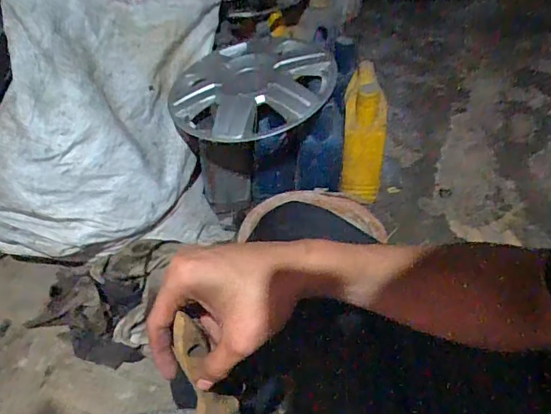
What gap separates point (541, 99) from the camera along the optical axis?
4.179ft

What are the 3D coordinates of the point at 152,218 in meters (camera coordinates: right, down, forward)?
(-0.259, 0.024, 0.934)

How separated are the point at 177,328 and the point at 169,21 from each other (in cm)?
91.1

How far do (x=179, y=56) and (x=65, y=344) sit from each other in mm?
658

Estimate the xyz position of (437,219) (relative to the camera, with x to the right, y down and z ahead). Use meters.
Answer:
(0.365, 0.030, 1.041)

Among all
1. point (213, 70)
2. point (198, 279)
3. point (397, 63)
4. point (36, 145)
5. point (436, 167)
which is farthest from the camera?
point (397, 63)

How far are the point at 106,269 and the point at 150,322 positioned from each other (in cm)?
64.3

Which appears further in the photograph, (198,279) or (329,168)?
(329,168)

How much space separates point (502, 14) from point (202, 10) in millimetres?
715

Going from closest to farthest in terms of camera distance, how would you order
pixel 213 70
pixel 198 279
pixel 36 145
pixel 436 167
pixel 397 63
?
pixel 198 279 < pixel 36 145 < pixel 213 70 < pixel 436 167 < pixel 397 63

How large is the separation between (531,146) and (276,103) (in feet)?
2.556

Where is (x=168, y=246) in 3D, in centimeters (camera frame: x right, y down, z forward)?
(-23.1, 8.5, 95.9)

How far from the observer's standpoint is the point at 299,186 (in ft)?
3.676

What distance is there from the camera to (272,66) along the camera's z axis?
3.152 ft

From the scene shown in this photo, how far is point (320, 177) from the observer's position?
1109 millimetres

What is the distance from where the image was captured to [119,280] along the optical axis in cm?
88.2

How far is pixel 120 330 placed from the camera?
0.770 m

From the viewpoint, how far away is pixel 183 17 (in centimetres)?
105.6

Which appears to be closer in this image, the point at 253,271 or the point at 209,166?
the point at 253,271

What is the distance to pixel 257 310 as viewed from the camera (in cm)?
29.0

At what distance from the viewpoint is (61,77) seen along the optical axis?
0.828 meters

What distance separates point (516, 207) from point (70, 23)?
1.040 metres

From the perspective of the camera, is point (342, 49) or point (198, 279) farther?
point (342, 49)
